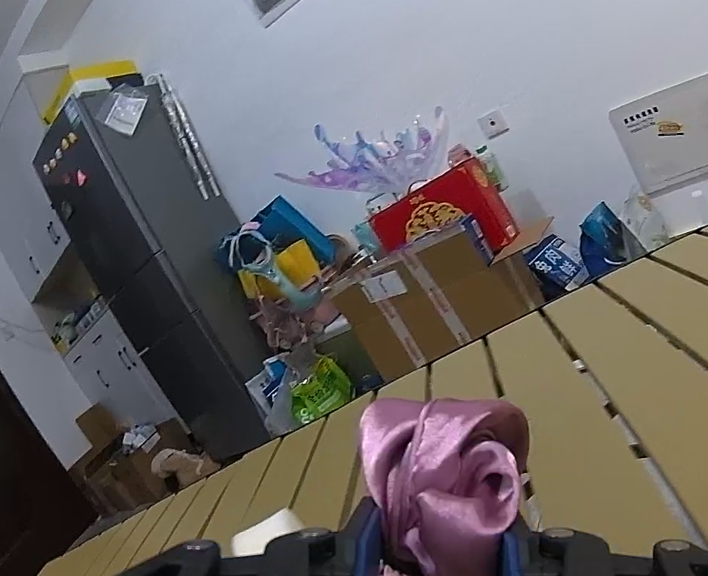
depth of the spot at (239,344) Close to 2.22 m.
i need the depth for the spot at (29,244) Looks like 2.99 m.
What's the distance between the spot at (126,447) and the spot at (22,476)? That's roughly 0.80 m.
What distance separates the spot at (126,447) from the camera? I'd say 2.91 m.
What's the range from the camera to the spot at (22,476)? Close to 2.77 m.
